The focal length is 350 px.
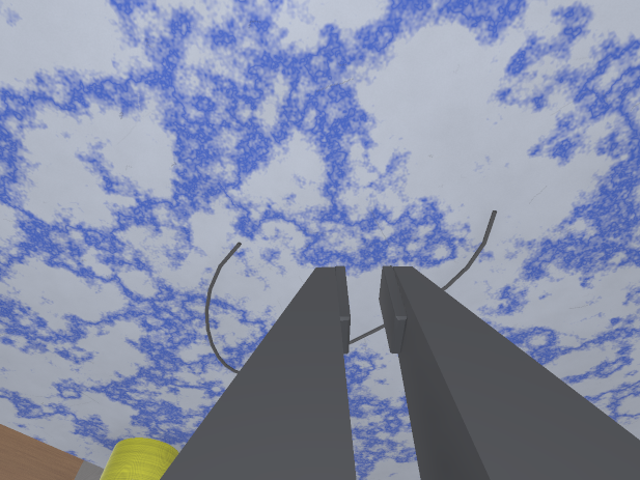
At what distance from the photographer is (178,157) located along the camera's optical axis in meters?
0.222

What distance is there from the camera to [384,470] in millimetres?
466

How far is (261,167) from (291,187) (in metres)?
0.023

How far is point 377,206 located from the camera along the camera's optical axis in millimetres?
242

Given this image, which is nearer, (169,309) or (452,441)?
(452,441)

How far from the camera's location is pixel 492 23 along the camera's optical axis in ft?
0.596

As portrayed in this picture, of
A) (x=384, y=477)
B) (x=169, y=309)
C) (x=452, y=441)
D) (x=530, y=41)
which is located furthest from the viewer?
(x=384, y=477)

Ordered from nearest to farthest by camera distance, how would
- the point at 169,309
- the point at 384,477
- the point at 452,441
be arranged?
the point at 452,441 → the point at 169,309 → the point at 384,477

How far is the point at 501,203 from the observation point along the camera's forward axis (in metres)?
0.241

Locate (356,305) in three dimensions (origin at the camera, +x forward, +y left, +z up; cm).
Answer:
(29.5, -3.1, -5.5)

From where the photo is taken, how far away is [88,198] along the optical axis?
0.239 meters

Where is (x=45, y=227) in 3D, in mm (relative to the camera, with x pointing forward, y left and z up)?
(252, 197, 9)

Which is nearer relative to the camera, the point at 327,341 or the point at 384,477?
the point at 327,341

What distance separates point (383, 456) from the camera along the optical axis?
44.5 centimetres

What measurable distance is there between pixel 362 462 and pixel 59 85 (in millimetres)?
497

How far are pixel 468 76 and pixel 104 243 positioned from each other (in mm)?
267

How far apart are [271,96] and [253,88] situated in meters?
0.011

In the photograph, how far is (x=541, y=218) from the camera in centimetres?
24.7

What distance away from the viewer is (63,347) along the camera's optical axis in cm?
32.6

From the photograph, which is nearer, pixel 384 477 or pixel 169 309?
pixel 169 309

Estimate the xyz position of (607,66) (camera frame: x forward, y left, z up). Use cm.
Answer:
(19.3, -15.8, 9.5)

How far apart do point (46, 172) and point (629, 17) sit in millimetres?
347

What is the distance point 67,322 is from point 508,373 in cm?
36.2
